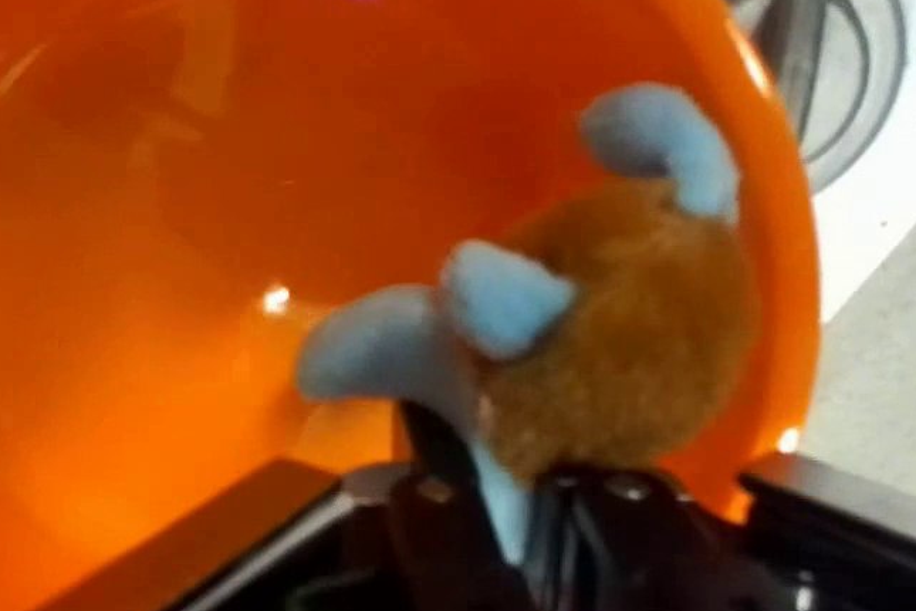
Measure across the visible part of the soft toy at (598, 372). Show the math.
True span ≈ 3.7 cm
Edge pixels: (494, 243), (664, 453)
Span in pixels = √((664 − 494)² + (453 − 243)²) = 270 px
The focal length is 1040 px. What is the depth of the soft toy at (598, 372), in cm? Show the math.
Distance = focal length × true span ÷ span in pixels = 1040 × 3.7 ÷ 270 = 14.3 cm
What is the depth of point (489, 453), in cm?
14.6
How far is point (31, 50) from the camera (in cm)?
18.1
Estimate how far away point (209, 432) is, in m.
0.213
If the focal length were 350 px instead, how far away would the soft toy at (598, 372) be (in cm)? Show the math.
Distance = focal length × true span ÷ span in pixels = 350 × 3.7 ÷ 270 = 4.8 cm
